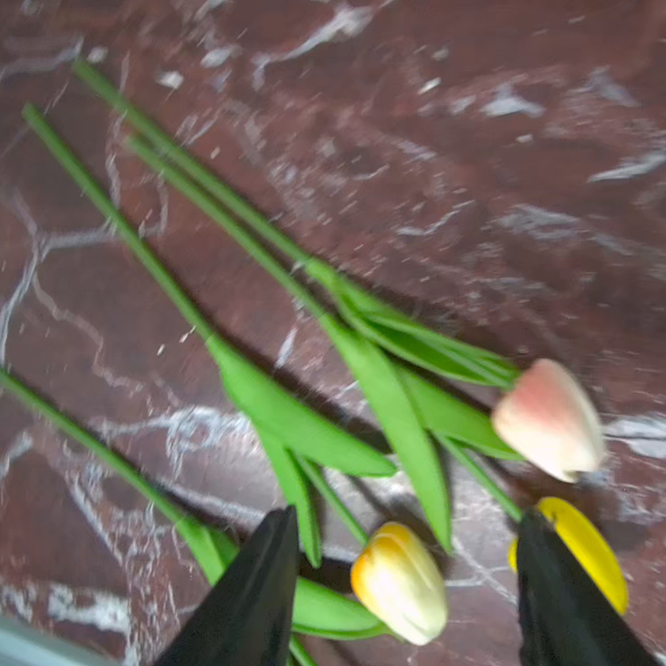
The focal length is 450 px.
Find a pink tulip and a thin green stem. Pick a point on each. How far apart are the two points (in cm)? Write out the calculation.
Pink tulip: pixel (546, 420), depth ≈ 17.8 cm
Thin green stem: pixel (475, 470), depth ≈ 20.3 cm
Difference across the image ≈ 3.7 cm
Depth difference = 20.3 - 17.8 = 2.5 cm
Total distance = √(difference across the image² + depth difference²) = √(3.7² + 2.5²) = 4.5 cm
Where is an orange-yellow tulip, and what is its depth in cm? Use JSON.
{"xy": [396, 579], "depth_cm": 18.9}
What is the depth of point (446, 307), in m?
0.216
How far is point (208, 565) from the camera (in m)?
0.226
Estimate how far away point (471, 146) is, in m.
0.215
